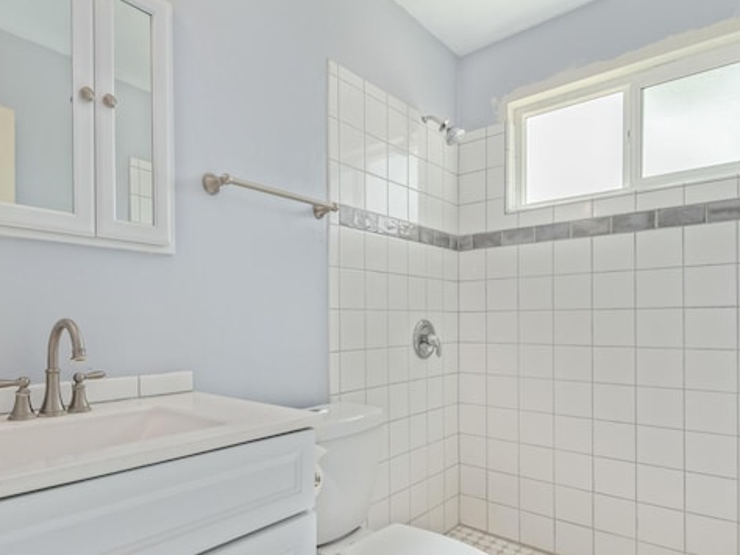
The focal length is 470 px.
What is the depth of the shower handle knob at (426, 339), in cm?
207.2
